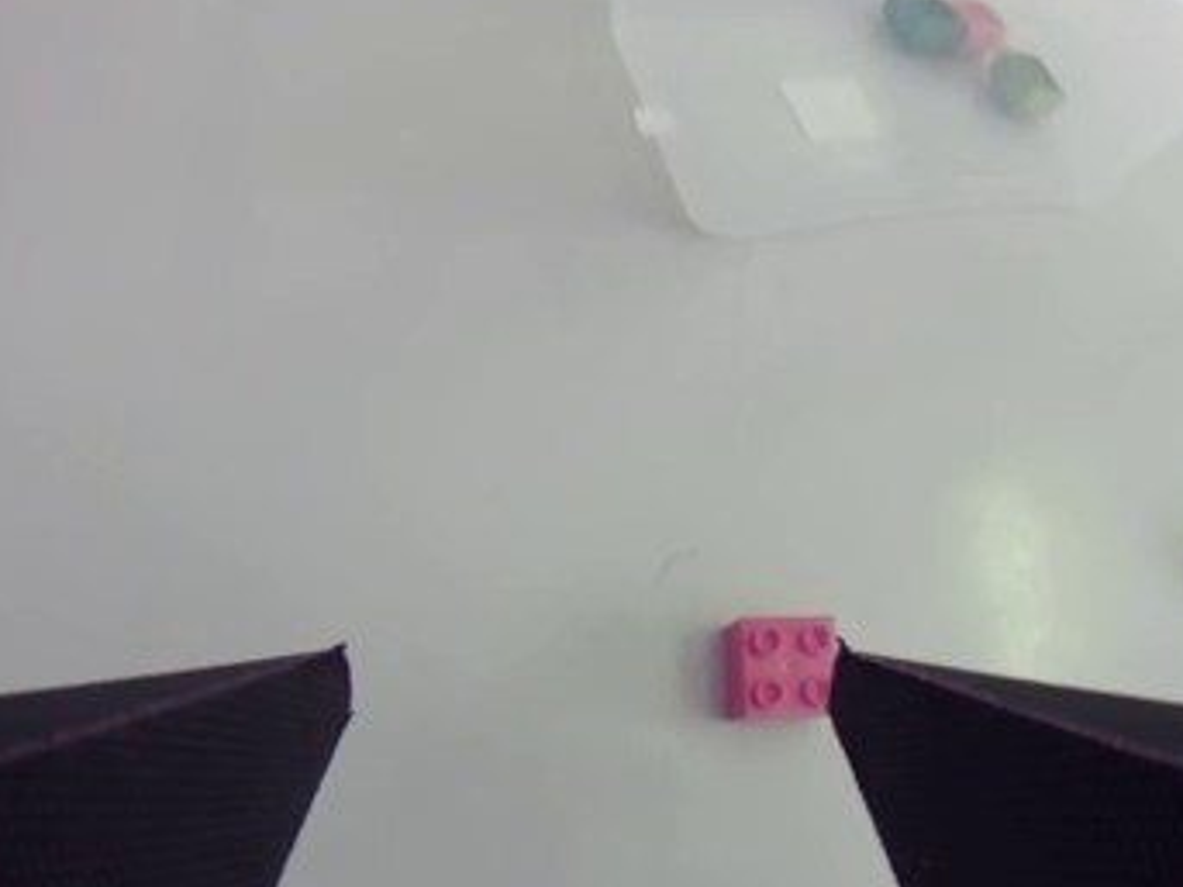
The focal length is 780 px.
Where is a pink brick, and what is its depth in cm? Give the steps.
Location: (777, 650)
Edge pixels: (781, 619), (781, 716)
Size in pixels = 716 - 619 = 97 px
Real size ≈ 3.0 cm
Distance = focal length × real size / size in pixels = 780 × 3.0 / 97 = 24.1 cm
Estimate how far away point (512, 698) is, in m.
0.237
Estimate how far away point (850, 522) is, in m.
0.265
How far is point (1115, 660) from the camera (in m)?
0.255
